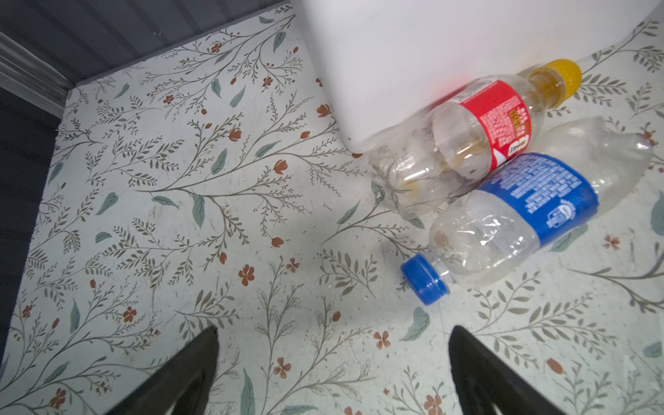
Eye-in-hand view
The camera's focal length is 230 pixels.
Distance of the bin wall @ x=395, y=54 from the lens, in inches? 5.4 in
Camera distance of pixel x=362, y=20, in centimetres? 11.5 cm
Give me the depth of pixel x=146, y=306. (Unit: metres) 0.229 m
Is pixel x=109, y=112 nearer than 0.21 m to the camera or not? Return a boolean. False
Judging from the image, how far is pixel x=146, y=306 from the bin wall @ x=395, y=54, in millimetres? 296 mm
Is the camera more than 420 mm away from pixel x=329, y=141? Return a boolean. False
